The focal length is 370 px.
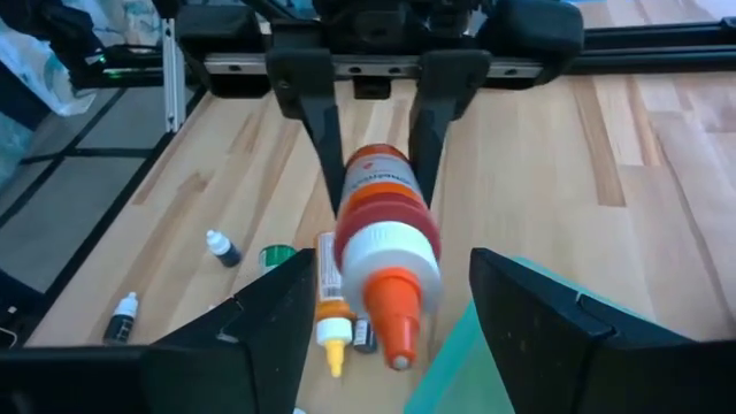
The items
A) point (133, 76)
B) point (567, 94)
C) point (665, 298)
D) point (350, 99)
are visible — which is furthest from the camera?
point (133, 76)

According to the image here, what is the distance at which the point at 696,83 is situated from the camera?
43.6 cm

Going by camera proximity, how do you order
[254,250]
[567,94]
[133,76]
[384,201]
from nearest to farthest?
[384,201] → [254,250] → [567,94] → [133,76]

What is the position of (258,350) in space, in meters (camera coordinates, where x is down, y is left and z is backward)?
(0.024, 0.018, -0.063)

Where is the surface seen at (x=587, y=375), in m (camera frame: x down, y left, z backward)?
(0.028, -0.037, -0.063)

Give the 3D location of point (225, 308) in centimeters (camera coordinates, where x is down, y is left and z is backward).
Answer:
(1.9, 2.6, -7.0)

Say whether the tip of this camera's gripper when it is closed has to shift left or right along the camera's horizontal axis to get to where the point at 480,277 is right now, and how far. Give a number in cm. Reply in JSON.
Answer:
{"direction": "right", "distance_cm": 2.2}

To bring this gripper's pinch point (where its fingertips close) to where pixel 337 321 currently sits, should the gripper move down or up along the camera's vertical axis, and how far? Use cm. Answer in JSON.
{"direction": "down", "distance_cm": 7.0}

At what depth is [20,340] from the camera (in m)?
0.355

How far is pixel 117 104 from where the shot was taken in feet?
7.991

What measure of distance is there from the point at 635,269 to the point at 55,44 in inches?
33.11

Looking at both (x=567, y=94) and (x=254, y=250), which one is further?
(x=567, y=94)

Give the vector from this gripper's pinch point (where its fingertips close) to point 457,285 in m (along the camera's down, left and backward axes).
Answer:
(0.049, -0.067, -0.214)

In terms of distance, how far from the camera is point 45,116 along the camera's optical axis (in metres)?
2.401

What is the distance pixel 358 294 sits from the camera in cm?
10.4

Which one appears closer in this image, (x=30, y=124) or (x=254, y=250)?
(x=254, y=250)

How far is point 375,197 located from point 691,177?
0.384 metres

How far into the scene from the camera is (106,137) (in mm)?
2209

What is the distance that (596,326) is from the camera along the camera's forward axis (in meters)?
0.065

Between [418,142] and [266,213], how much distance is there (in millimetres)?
273

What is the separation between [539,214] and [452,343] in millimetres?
152

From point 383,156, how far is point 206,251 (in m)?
0.293

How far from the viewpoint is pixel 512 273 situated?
0.296 ft

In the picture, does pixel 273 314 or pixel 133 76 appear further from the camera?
pixel 133 76

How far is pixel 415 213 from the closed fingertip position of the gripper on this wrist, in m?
0.020

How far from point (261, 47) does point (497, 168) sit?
293 millimetres

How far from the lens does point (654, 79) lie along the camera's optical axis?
450mm
